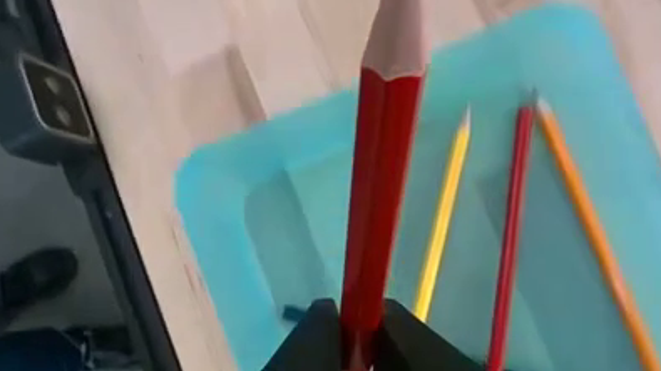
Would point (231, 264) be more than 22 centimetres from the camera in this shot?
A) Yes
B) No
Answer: A
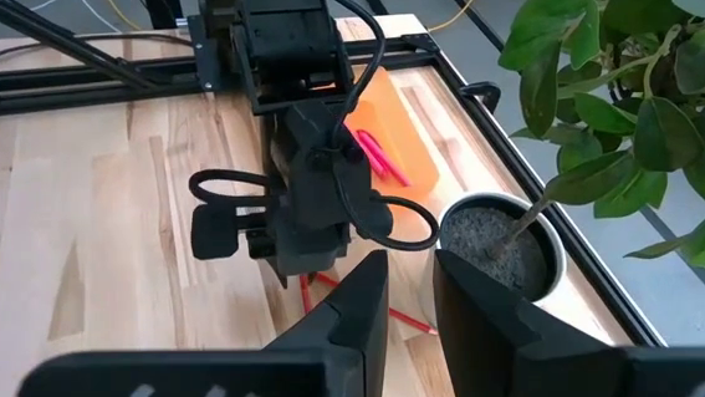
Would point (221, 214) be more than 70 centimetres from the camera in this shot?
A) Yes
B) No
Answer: B
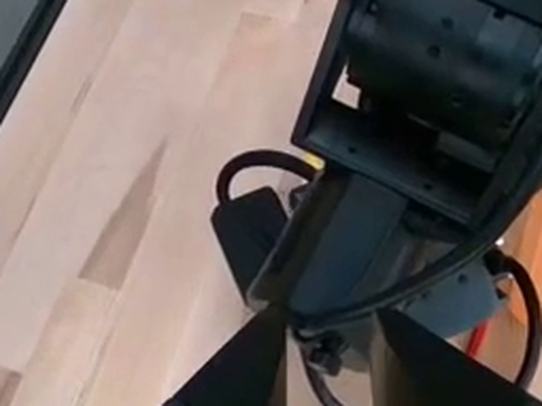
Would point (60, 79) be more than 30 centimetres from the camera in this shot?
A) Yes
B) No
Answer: A
